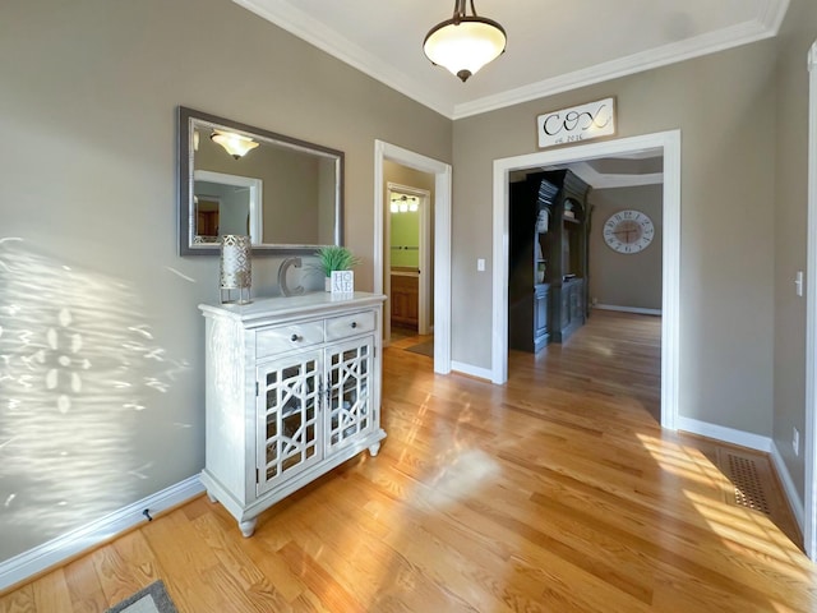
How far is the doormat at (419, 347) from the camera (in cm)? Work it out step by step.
Edges: (406, 348), (433, 348)
Real size ≈ 35.0 cm
Apparent size = 433 − 406 = 27 px
Focal length ≈ 380 px
Depth = focal length × real size / apparent size = 380 × 35.0 / 27 = 492.6 cm
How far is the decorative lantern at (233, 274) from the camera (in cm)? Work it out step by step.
Edges: (236, 235), (236, 302)
Real size ≈ 31.9 cm
Apparent size = 302 − 235 = 67 px
Depth = focal length × real size / apparent size = 380 × 31.9 / 67 = 180.9 cm
